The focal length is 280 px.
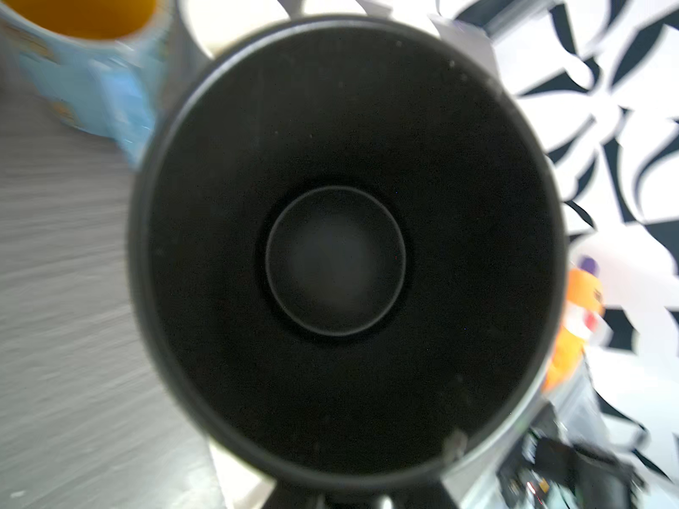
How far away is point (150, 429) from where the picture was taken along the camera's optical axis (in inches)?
9.49

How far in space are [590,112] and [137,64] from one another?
76.4cm

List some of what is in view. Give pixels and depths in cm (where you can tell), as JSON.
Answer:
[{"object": "black mug", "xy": [335, 260]}, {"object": "blue mug", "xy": [83, 74], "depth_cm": 16.4}]

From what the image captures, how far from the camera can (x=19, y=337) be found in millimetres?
210

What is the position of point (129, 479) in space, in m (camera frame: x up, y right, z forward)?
(-0.161, -0.160, 0.232)

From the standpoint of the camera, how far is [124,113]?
0.168 metres

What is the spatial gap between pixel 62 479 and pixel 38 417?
45mm

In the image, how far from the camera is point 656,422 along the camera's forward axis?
59.5 centimetres

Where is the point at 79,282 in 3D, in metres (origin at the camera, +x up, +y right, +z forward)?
(-0.019, -0.197, 0.228)

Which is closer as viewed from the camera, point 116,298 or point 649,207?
point 116,298

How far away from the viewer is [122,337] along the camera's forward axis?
9.35 inches

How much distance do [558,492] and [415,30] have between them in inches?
26.84

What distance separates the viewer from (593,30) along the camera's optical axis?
522mm

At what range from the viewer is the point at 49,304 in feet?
0.715

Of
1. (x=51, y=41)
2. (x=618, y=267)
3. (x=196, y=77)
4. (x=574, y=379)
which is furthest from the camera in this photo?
(x=574, y=379)

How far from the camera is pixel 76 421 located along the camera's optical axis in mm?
220

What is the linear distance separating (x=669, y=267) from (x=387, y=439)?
776 millimetres

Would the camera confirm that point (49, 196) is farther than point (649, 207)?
No
